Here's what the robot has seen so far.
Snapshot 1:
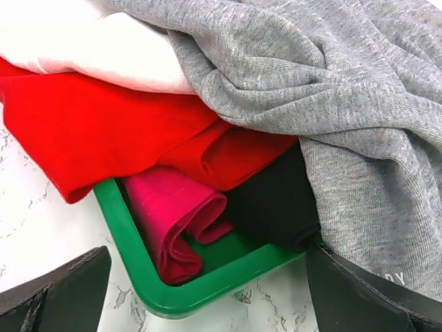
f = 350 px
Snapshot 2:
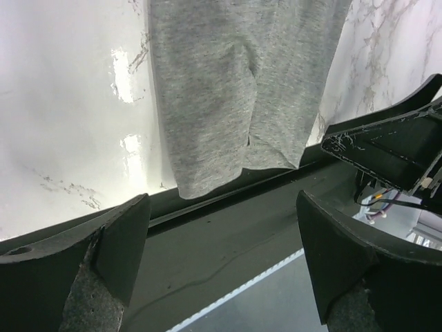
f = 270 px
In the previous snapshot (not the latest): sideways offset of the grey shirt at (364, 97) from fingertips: 5.8 cm right
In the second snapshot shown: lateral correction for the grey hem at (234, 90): 0.9 cm right
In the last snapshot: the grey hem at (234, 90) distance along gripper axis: 8.9 cm
